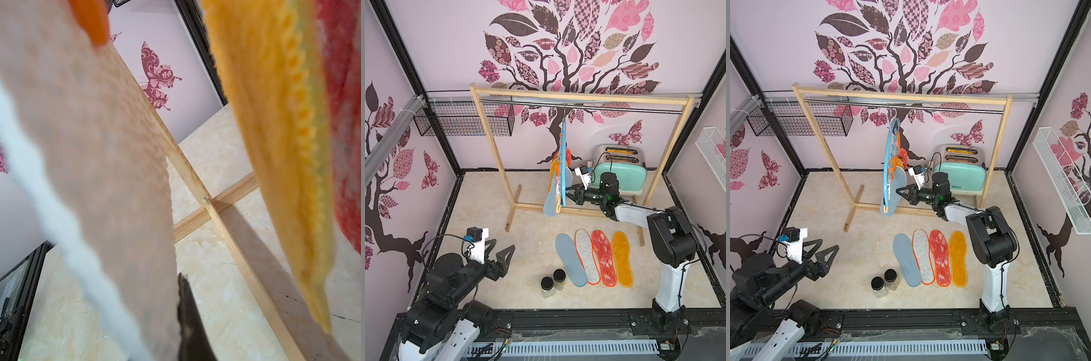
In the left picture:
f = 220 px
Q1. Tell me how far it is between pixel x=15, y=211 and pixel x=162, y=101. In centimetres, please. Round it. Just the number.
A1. 54

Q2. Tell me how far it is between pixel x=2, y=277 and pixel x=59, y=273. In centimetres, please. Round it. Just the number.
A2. 32

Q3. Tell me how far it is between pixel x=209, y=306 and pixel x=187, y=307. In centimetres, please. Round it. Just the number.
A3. 24

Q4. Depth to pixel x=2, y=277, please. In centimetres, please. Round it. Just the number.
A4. 67

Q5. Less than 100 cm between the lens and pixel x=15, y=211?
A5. Yes

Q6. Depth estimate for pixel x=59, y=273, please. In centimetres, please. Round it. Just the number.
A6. 52

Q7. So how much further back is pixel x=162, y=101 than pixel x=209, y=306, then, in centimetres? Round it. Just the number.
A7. 36

